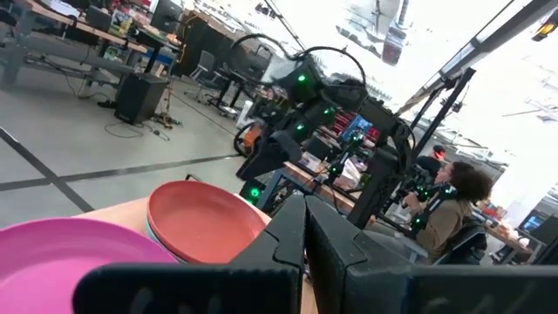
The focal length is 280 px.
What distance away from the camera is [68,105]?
294.3 cm

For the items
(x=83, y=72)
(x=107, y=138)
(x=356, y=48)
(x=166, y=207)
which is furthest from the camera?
(x=356, y=48)

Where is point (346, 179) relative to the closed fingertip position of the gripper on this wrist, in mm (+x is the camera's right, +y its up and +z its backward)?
(458, -123, -1900)

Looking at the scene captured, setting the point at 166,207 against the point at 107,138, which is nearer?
the point at 166,207

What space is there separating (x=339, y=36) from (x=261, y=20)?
4.666 feet

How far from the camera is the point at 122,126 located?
3180 mm

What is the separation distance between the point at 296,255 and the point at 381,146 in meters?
0.682

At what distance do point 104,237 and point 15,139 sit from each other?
246.9 centimetres

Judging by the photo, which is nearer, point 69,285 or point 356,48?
point 69,285

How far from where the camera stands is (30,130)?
2.221 meters

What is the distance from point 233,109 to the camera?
6005 millimetres

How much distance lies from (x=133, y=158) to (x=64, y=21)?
1.443 meters

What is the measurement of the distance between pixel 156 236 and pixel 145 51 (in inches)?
151.19

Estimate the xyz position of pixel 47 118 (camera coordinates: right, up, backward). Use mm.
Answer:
(-2112, 372, -2526)

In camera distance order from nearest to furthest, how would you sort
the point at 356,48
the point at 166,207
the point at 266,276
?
the point at 266,276 < the point at 166,207 < the point at 356,48

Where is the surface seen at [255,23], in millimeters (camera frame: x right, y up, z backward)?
(-462, 2430, -5047)

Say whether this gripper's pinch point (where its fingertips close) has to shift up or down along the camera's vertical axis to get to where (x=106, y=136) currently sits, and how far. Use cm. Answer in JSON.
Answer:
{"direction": "up", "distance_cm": 24.5}

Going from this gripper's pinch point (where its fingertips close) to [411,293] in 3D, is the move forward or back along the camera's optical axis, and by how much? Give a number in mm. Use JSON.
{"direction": "back", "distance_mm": 73}

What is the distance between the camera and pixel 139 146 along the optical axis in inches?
116.66

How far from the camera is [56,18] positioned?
256.4 cm

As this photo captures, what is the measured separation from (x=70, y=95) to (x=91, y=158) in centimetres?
137.7

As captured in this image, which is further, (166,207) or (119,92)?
(119,92)

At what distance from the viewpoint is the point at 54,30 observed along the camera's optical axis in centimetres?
302.2

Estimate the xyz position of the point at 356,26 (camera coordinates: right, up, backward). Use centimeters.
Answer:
(130.3, 229.3, -484.9)

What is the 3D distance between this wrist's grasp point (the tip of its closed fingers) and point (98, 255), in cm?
29.9

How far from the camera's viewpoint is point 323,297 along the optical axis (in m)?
0.078

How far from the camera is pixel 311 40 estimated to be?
4949mm
